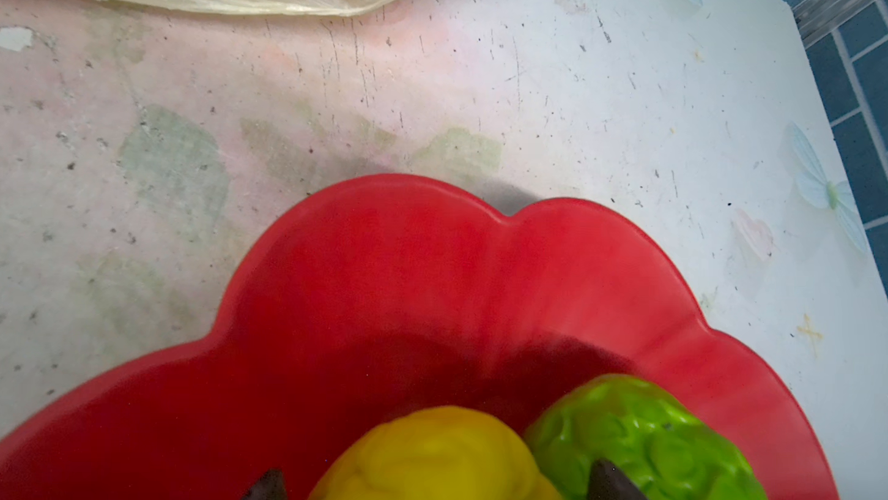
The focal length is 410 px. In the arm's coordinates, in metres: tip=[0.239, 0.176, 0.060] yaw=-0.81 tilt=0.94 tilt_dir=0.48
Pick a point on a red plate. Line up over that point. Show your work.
Red plate: at (401, 299)
Where the gripper would land: (376, 468)
Offset right in the image ≈ -0.003 m
Offset up in the image ≈ 0.047 m
Image right, in the arm's axes = (cos(yaw), sin(yaw)) = (cos(-0.81), sin(-0.81)) = (0.689, -0.724)
Image up, in the arm's axes = (-sin(yaw), cos(yaw)) = (0.724, 0.689)
Move = offset right × image right + offset up × image up = -0.003 × (0.689, -0.724) + 0.047 × (0.724, 0.689) = (0.032, 0.035) m
New position = tip + move = (0.239, 0.176) + (0.032, 0.035) = (0.271, 0.211) m
Length of the move = √(0.032² + 0.035²) = 0.047 m
Lined up before moving (within 0.02 m)? 0.047 ≥ 0.02, so no
